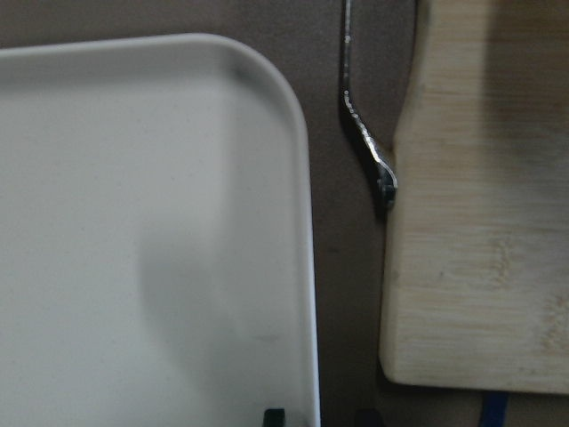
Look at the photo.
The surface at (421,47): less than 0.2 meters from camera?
yes

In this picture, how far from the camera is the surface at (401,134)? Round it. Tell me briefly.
I'd estimate 0.13 meters.

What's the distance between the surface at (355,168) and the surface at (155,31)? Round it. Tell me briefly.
Around 0.08 meters.

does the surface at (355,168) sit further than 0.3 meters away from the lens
no

